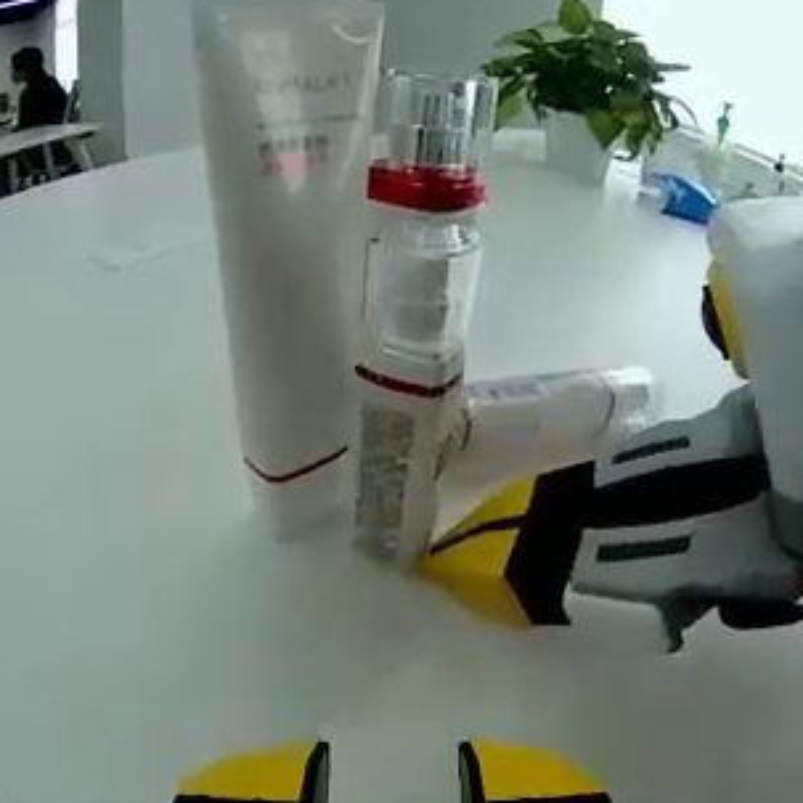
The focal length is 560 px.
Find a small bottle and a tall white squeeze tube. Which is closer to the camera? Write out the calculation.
Small bottle: at (438, 120), depth ≈ 15.5 cm
Tall white squeeze tube: at (284, 59), depth ≈ 10.8 cm
Depths: 10.8 < 15.5
Answer: tall white squeeze tube
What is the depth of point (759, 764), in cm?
14.9
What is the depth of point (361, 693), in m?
0.17
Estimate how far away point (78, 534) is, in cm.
20.9
